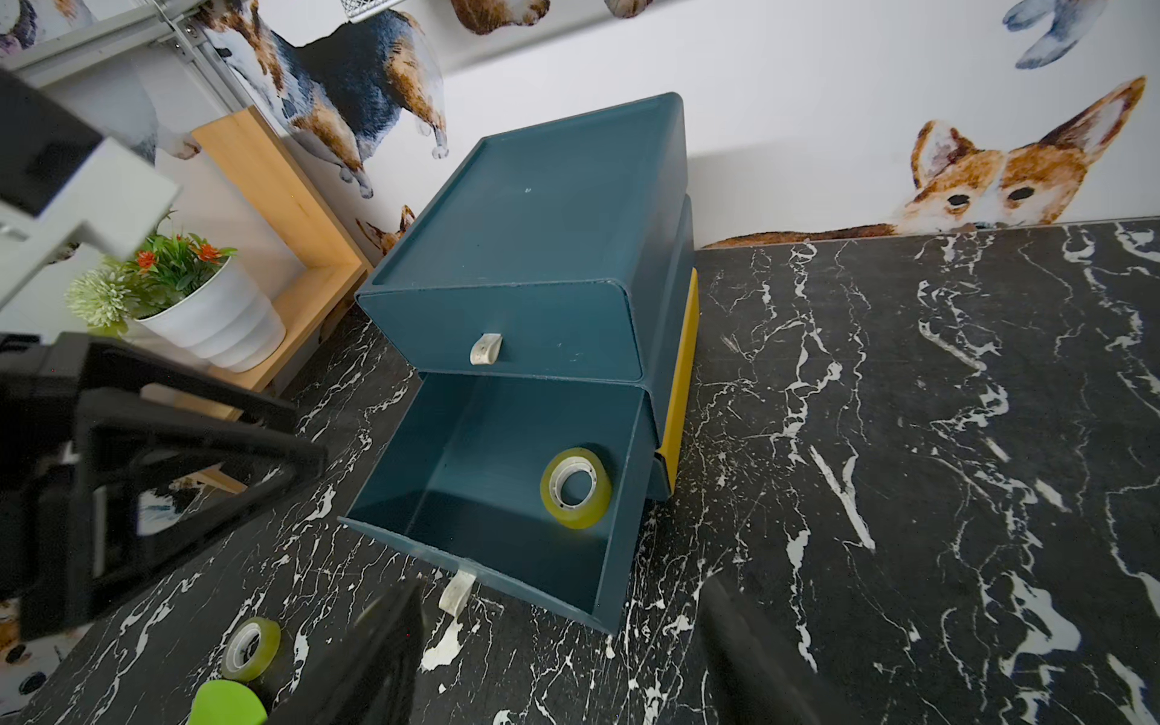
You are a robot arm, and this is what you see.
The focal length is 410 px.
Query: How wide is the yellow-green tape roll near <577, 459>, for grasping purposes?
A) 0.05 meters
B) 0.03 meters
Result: A
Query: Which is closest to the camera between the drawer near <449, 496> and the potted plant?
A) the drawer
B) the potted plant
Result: A
